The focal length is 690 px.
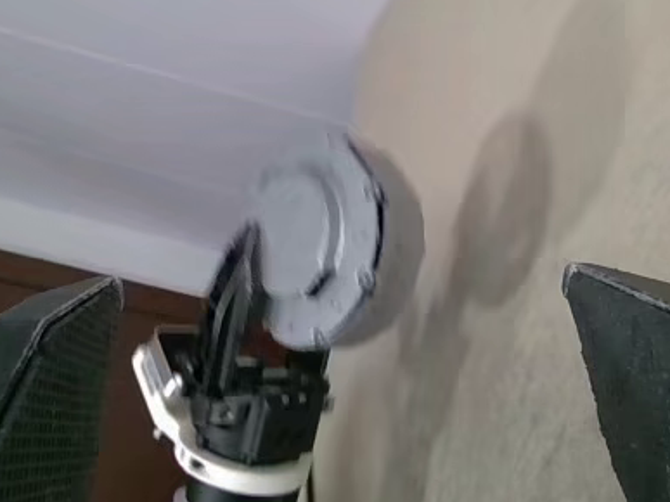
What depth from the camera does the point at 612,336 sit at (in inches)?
3.67

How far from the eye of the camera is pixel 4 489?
2.42 inches

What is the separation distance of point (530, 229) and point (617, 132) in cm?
5.3

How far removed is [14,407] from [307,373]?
0.799ft

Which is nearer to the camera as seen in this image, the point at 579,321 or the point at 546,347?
the point at 579,321

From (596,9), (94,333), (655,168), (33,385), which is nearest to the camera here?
(33,385)

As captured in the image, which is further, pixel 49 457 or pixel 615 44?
pixel 615 44

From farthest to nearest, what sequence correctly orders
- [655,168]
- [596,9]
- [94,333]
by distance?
[596,9]
[655,168]
[94,333]

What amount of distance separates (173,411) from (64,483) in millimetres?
236

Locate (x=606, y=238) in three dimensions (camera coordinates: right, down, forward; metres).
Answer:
(0.088, -0.004, 0.228)

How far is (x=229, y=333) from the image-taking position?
28.0 centimetres

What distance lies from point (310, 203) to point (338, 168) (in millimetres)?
16

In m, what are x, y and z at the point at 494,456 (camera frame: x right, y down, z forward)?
(0.058, 0.076, 0.260)

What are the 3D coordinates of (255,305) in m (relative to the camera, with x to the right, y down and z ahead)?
(-0.031, 0.021, 0.264)

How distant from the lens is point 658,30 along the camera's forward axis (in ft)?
0.752

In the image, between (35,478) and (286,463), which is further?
(286,463)

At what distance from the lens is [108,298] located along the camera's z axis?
0.094 m

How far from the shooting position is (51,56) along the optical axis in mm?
847

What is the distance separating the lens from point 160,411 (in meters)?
0.308

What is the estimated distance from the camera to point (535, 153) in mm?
289

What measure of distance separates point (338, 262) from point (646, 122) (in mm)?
108

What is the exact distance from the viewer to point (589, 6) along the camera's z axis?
10.85 inches

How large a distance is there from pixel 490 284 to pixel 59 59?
74.2cm
